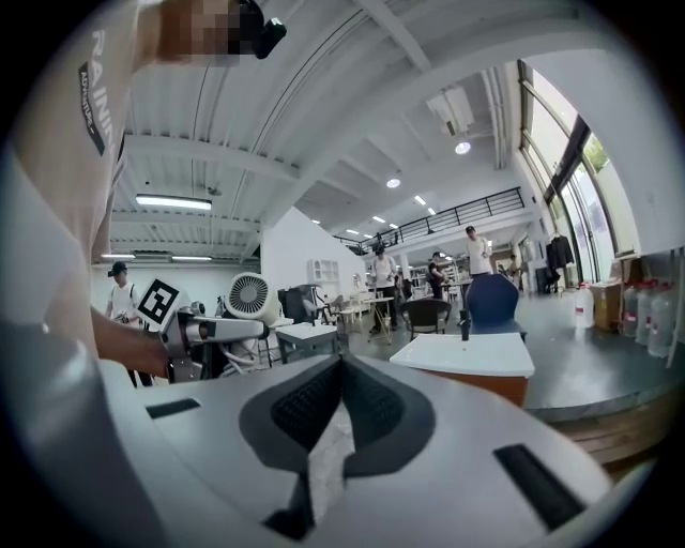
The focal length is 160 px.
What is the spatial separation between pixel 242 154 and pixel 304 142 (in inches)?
30.69

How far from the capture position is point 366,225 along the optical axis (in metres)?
8.822

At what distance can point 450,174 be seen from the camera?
209.22 inches

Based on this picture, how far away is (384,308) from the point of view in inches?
104.68

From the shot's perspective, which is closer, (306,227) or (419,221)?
(306,227)

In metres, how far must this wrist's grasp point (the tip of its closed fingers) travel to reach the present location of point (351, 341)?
2.740

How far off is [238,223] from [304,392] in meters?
3.992

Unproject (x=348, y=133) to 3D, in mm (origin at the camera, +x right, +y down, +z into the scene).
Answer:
(32, -1418, 1302)

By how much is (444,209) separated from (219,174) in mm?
7488

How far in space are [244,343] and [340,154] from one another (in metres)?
2.020

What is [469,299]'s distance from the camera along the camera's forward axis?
1.163 metres

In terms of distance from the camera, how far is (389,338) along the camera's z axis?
7.755ft

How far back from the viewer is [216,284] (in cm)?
428.6

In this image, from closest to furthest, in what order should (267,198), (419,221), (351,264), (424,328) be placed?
(424,328), (267,198), (351,264), (419,221)

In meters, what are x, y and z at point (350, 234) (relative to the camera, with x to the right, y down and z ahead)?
(0.316, -2.367, 9.276)

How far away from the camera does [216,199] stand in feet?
7.382

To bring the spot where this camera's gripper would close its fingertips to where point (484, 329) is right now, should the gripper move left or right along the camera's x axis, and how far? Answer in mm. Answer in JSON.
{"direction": "right", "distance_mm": 1098}

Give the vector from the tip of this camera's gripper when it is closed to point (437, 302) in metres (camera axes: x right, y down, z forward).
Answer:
(0.821, 0.187, 1.198)

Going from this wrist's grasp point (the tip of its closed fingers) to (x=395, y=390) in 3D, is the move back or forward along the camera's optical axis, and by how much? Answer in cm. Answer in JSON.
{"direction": "back", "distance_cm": 3.3}

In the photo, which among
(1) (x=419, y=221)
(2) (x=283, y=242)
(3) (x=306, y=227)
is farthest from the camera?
(1) (x=419, y=221)

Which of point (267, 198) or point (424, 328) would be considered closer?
point (424, 328)

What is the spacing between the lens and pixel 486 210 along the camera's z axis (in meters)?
4.628

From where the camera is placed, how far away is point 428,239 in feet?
20.407

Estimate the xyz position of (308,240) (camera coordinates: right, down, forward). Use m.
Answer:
(-1.086, -1.045, 4.686)

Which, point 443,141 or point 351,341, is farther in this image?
point 443,141

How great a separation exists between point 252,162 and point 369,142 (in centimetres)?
518.6

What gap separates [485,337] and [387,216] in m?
8.660
